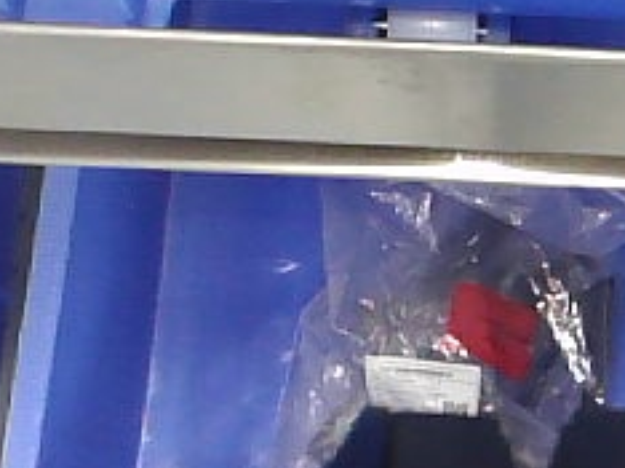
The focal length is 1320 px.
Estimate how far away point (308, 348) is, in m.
0.78
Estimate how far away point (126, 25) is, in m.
0.30
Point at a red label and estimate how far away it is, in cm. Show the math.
Location: (492, 324)
Edges: (450, 312), (533, 347)
Apparent size = sqrt((533 - 450)^2 + (347 - 312)^2) = 90 px
Physical size ≈ 5.5 cm
Distance from the camera = focal length * physical size / apparent size = 1320 * 5.5 / 90 = 80.7 cm
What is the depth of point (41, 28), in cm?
29.9
